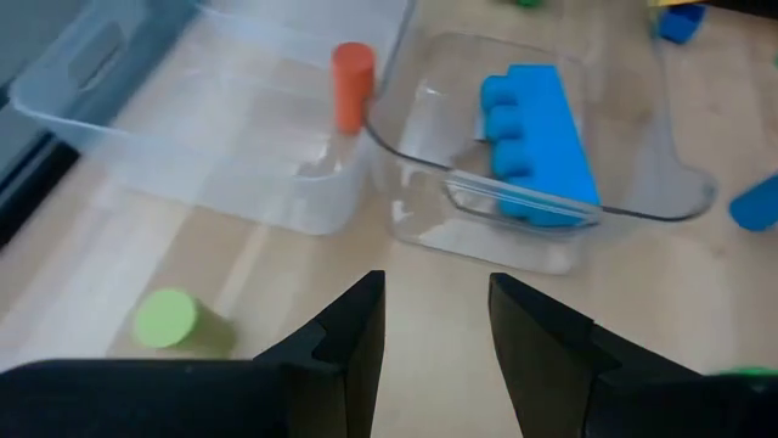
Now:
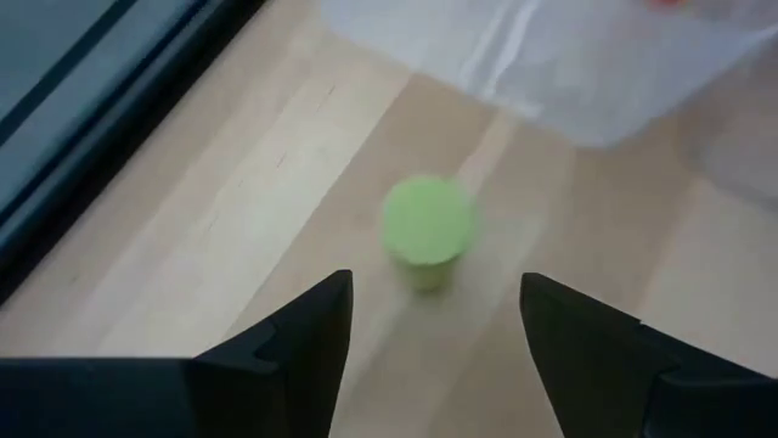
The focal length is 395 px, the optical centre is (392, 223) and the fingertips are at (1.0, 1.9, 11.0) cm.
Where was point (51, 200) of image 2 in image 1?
out of view
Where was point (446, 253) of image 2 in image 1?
[178, 336]
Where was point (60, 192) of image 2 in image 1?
out of view
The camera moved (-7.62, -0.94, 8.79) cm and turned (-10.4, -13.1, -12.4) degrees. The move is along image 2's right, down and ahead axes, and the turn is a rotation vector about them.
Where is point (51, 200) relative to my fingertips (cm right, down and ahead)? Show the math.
In image 1: out of view, so can't triangulate
Depth by eye ≈ 18.8 cm
Right of the camera ≈ -16.5 cm
Down from the camera ≈ -1.1 cm
Offset = (right, down, depth) - fingertips = (-16.5, -1.1, 18.8) - (1.0, 1.9, 11.0) = (-17.5, -3.0, 7.8) cm
Would the fingertips close on that exact spot? no
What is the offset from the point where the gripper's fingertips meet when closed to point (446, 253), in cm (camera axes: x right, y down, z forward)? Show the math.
In image 1: (178, 336)
Lens distortion: small
Without the rotation = (178, 336) rotated by (10.4, 13.1, 12.4) degrees = (277, 222)
Disparity in x = 277 - 446 = -169 px
Pixels from centre = 277 - 392 = -115 px
Depth = (focal length × move right - pixels from centre × move ahead) / disparity = (395 × (-7.62) - (-115) × 8.79) / (-169) = (-3009.9 - (-1010.85)) / (-169) = -1999.05 / (-169) = 11.8 cm
Right of the camera = (x - centre x) × depth / focal length = (446 - 392) × 11.8 / 395 = 1.6 cm
Down from the camera = (y - centre y) × depth / focal length = (253 - 223) × 11.8 / 395 = 0.9 cm
Offset = (right, down, depth) - fingertips = (1.6, 0.9, 11.8) - (1.0, 1.9, 11.0) = (0.6, -1.0, 0.8) cm
Would the fingertips close on that exact spot? maybe
